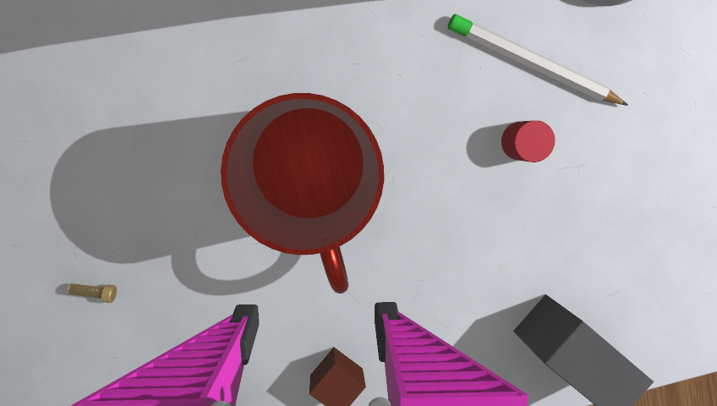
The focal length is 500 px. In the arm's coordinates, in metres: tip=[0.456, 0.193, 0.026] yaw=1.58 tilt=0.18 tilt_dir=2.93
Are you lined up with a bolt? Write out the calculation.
Bolt: at (94, 292)
Where the gripper would land: (318, 246)
Gap right in the picture ≈ -0.156 m
Gap up in the picture ≈ -0.047 m
Picture right, in the arm's axes = (cos(yaw), sin(yaw)) = (cos(1.58), sin(1.58)) = (-0.009, 1.000)
Picture up, in the arm's axes = (-sin(yaw), cos(yaw)) = (-1.000, -0.009)
Move = gap right × picture right + gap up × picture up = -0.156 × (-0.009, 1.000) + (-0.047) × (-1.000, -0.009) = (0.048, -0.156) m
Goal = tip + move = (0.456, 0.193) + (0.048, -0.156) = (0.504, 0.037) m
Distance to move = √(0.048² + (-0.156)²) = 0.163 m
Lined up (within 0.02 m)? 0.163 ≥ 0.02, so no
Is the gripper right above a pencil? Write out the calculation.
Pencil: at (532, 59)
Where the gripper would land: (318, 246)
Gap right in the picture ≈ 0.148 m
Gap up in the picture ≈ 0.112 m
Picture right, in the arm's axes = (cos(yaw), sin(yaw)) = (cos(1.58), sin(1.58)) = (-0.009, 1.000)
Picture up, in the arm's axes = (-sin(yaw), cos(yaw)) = (-1.000, -0.009)
Move = gap right × picture right + gap up × picture up = 0.148 × (-0.009, 1.000) + 0.112 × (-1.000, -0.009) = (-0.113, 0.147) m
Goal = tip + move = (0.456, 0.193) + (-0.113, 0.147) = (0.343, 0.340) m
Distance to move = √((-0.113)² + 0.147²) = 0.185 m
Lined up (within 0.02 m)? 0.185 ≥ 0.02, so no
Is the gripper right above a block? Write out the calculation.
Block: at (336, 380)
Where the gripper would land: (318, 246)
Gap right in the picture ≈ 0.010 m
Gap up in the picture ≈ -0.108 m
Picture right, in the arm's axes = (cos(yaw), sin(yaw)) = (cos(1.58), sin(1.58)) = (-0.009, 1.000)
Picture up, in the arm's axes = (-sin(yaw), cos(yaw)) = (-1.000, -0.009)
Move = gap right × picture right + gap up × picture up = 0.010 × (-0.009, 1.000) + (-0.108) × (-1.000, -0.009) = (0.108, 0.011) m
Goal = tip + move = (0.456, 0.193) + (0.108, 0.011) = (0.564, 0.204) m
Distance to move = √(0.108² + 0.011²) = 0.109 m
Lined up (within 0.02 m)? 0.109 ≥ 0.02, so no
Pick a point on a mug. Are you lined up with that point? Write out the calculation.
Mug: at (303, 178)
Where the gripper would land: (318, 246)
Gap right in the picture ≈ -0.011 m
Gap up in the picture ≈ 0.031 m
Picture right, in the arm's axes = (cos(yaw), sin(yaw)) = (cos(1.58), sin(1.58)) = (-0.009, 1.000)
Picture up, in the arm's axes = (-sin(yaw), cos(yaw)) = (-1.000, -0.009)
Move = gap right × picture right + gap up × picture up = -0.011 × (-0.009, 1.000) + 0.031 × (-1.000, -0.009) = (-0.031, -0.011) m
Goal = tip + move = (0.456, 0.193) + (-0.031, -0.011) = (0.425, 0.182) m
Distance to move = √((-0.031)² + (-0.011)²) = 0.033 m
Lined up (within 0.02 m)? 0.033 ≥ 0.02, so no
